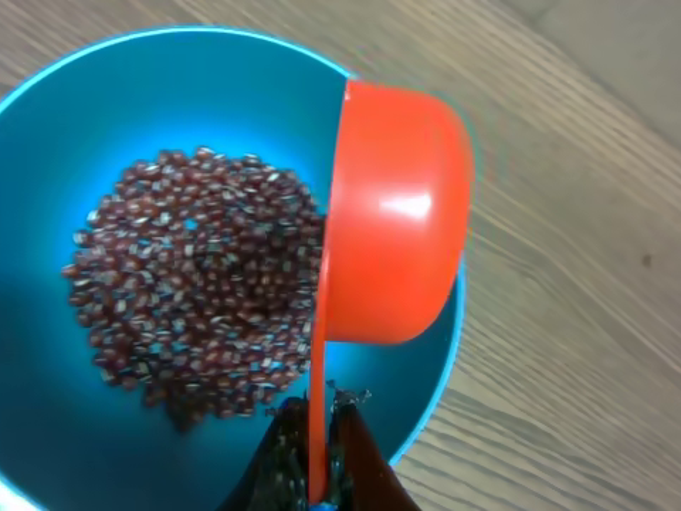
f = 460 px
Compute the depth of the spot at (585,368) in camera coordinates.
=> It's about 0.30 metres away.
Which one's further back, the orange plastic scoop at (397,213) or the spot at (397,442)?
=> The spot at (397,442) is the more distant one.
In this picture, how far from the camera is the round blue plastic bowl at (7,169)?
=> I'd estimate 0.14 metres.
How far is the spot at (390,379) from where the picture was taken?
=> Somewhere near 0.18 metres.
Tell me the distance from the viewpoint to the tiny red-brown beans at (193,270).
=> It's roughly 0.19 metres from the lens.
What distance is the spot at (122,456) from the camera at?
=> Its depth is about 0.16 metres.
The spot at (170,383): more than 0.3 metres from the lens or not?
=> No
